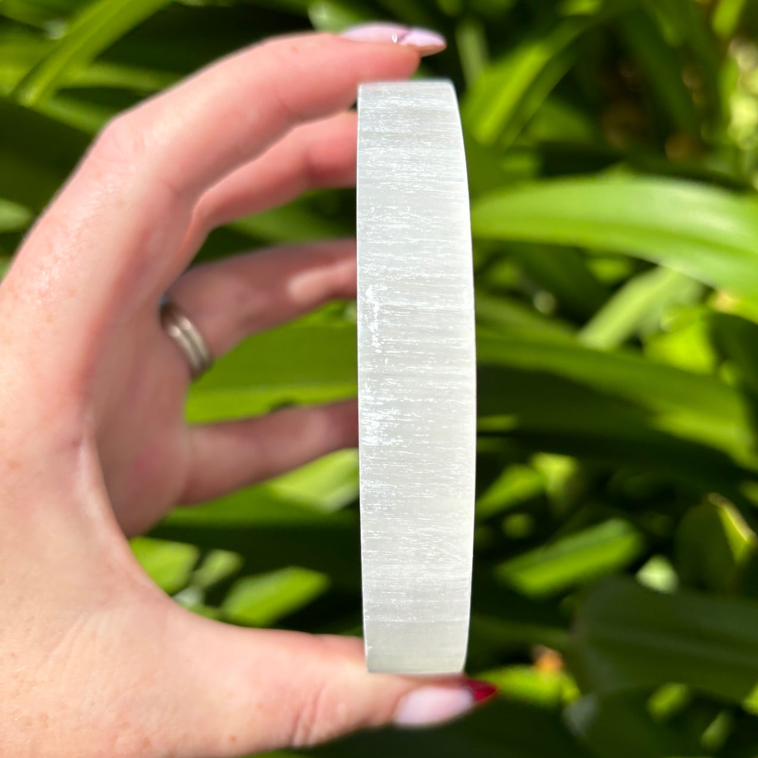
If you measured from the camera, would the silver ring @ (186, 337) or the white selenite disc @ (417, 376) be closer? The white selenite disc.
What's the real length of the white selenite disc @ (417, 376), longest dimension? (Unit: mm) 87 mm.
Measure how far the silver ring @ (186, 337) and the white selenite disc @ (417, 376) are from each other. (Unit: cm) 11.0 cm.
